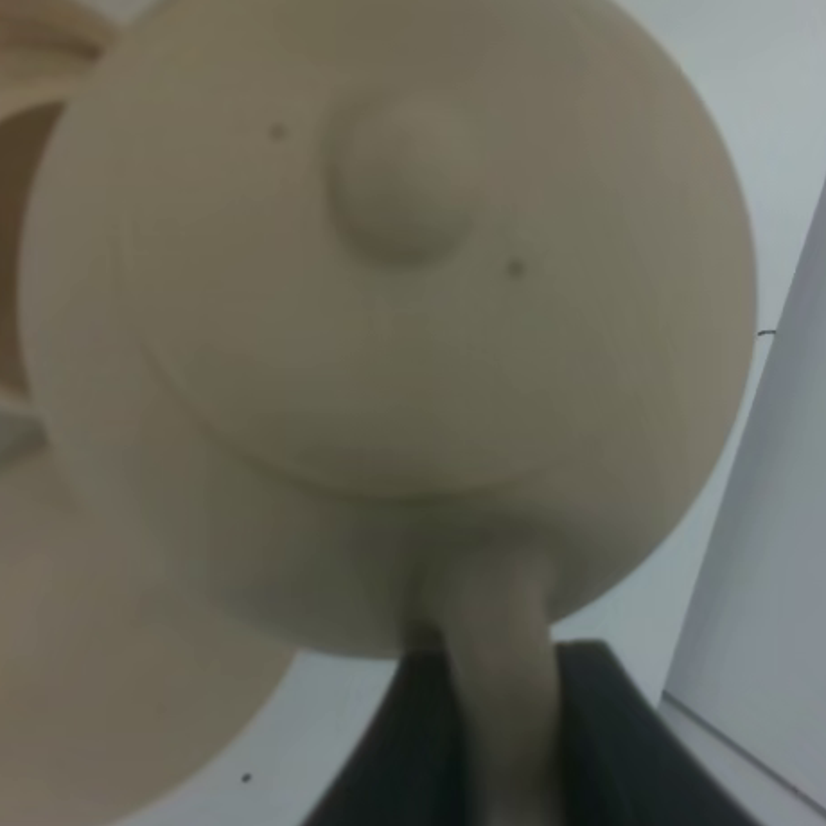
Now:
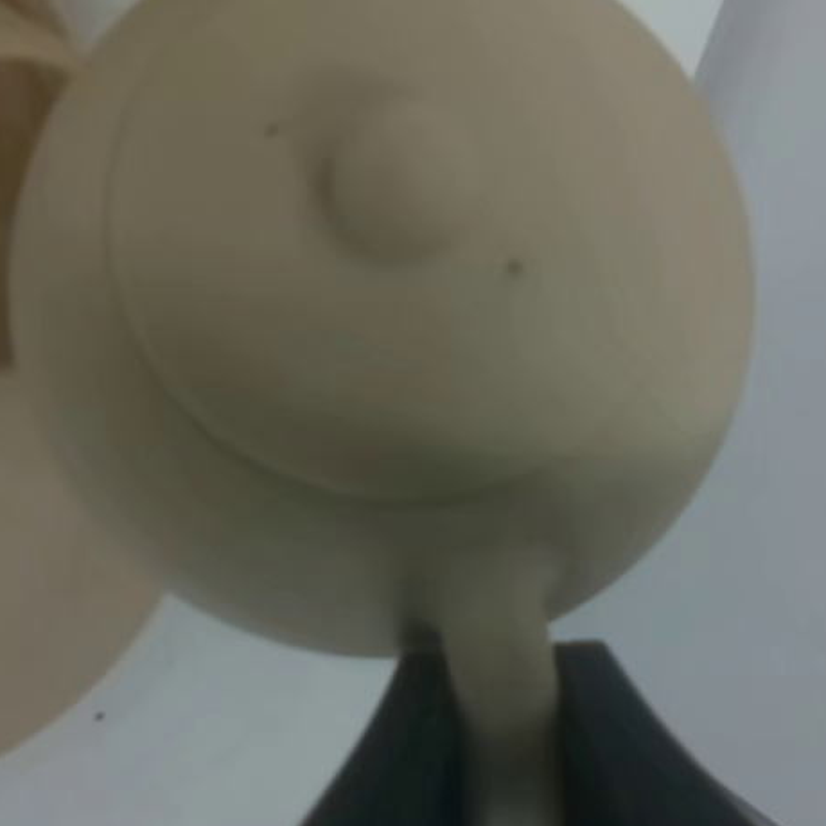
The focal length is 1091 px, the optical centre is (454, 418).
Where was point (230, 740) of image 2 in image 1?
hidden
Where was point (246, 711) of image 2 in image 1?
hidden
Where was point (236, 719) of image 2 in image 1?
hidden
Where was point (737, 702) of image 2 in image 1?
out of view
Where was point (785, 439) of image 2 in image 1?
out of view
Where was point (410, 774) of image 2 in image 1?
on the gripper
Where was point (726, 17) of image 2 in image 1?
out of view
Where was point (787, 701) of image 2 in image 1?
out of view
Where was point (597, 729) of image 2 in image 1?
on the gripper
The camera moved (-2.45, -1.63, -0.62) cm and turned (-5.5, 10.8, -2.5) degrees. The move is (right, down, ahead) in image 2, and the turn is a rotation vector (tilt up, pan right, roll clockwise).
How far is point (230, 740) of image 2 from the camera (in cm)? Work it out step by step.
In image 1: hidden, so can't triangulate
Depth ≈ 35.0 cm
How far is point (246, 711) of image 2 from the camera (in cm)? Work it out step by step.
In image 1: hidden, so can't triangulate
Depth ≈ 34.9 cm
